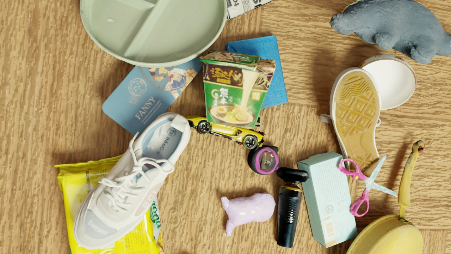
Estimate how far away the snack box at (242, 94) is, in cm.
53.0
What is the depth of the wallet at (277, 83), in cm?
60.4
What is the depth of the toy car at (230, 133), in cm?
57.7
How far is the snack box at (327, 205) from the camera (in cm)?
64.3
